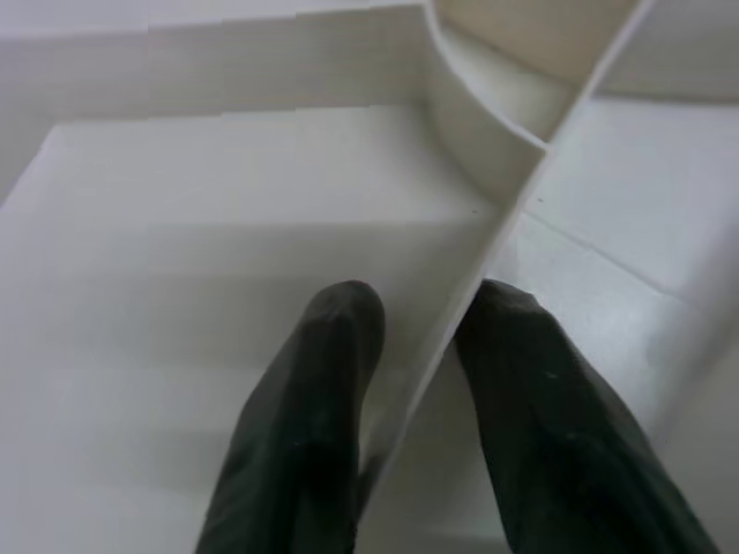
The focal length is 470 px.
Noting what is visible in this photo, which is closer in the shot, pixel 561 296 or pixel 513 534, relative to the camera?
pixel 513 534

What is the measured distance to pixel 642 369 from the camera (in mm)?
96

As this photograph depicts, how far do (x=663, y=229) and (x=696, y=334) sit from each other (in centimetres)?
2.4

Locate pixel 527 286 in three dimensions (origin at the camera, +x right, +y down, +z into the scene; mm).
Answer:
(34, 2, 104)

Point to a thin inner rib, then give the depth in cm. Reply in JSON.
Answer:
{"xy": [462, 312], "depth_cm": 8.4}

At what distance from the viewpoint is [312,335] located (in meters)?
0.07

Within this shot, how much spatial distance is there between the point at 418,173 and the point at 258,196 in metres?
0.04

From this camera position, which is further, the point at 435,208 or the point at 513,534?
the point at 435,208

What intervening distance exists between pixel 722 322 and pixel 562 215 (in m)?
0.04

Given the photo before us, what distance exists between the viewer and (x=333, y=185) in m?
0.12

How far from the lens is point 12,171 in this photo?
0.14m

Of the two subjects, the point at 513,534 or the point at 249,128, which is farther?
the point at 249,128

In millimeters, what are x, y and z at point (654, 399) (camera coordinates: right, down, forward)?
(56, 25, 94)

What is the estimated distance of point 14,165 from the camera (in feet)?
0.48

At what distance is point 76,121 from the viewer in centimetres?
15.0

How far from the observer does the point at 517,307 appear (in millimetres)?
74

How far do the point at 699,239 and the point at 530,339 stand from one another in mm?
61

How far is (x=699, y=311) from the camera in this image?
98 millimetres
